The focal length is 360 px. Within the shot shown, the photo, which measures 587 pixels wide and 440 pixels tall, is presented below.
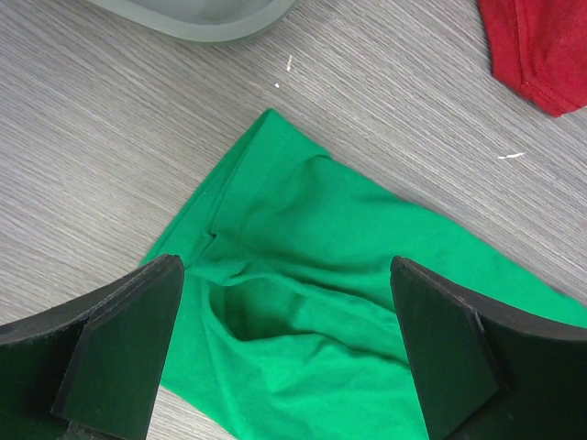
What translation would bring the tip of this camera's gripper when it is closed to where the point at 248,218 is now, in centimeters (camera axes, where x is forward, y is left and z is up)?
(10.5, 2.9, 2.1)

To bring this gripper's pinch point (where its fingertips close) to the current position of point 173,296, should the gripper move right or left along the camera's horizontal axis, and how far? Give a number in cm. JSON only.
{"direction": "left", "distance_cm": 4.3}

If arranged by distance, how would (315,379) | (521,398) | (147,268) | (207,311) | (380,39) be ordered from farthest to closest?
(315,379) > (380,39) > (207,311) > (147,268) > (521,398)

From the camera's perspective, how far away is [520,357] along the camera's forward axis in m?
0.067

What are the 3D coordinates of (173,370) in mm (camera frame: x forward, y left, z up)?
(262, 88, -109)

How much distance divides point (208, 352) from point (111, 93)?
19.1 centimetres

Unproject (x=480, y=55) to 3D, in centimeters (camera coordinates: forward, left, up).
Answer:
(26.7, -13.9, 12.5)

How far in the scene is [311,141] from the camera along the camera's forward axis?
9.90 inches

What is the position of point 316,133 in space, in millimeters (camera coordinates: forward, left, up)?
(258, -16, 63)

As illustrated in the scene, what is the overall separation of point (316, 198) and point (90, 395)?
0.195 metres

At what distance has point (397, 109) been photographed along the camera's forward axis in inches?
10.38

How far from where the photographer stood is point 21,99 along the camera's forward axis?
22.8 centimetres

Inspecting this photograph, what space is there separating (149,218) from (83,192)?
0.149 feet

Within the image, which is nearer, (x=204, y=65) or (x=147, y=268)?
(x=147, y=268)

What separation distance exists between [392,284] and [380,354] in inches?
6.14

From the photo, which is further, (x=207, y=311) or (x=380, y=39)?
(x=380, y=39)

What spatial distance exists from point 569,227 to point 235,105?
28.7 centimetres

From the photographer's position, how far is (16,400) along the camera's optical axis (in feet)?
0.199

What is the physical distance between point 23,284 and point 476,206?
33.5 centimetres

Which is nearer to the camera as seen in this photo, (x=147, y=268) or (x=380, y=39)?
(x=147, y=268)

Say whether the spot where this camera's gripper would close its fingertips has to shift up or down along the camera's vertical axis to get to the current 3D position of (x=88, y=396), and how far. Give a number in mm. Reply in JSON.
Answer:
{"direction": "down", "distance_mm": 21}

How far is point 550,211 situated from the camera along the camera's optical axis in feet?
0.961

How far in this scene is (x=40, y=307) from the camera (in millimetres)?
246

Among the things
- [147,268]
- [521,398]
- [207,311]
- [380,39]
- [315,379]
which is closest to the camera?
[521,398]

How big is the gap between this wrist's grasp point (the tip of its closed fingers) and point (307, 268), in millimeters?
113

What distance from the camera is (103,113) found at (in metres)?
0.236

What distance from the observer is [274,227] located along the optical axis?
25.8 cm
